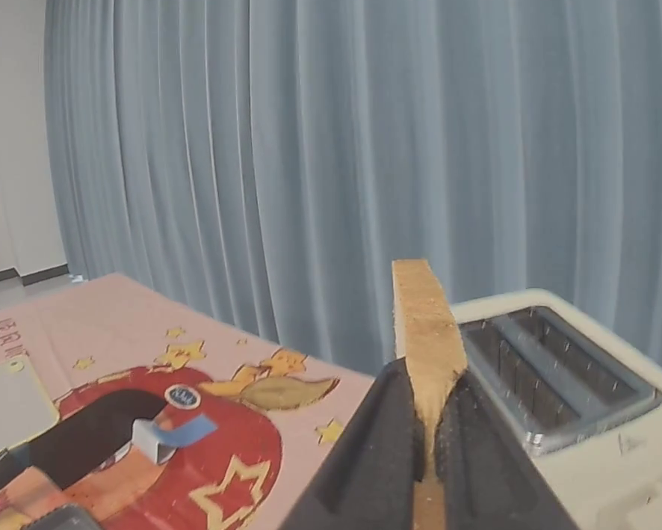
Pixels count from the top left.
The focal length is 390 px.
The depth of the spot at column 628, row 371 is 19.7 cm.
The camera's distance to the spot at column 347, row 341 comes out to 125.3 cm.
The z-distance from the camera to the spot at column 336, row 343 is 127.3 cm.
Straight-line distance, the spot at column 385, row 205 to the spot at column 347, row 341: 48.4 cm.
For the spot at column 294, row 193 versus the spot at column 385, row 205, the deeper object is the spot at column 294, row 193.
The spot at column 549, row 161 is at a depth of 68.9 cm.
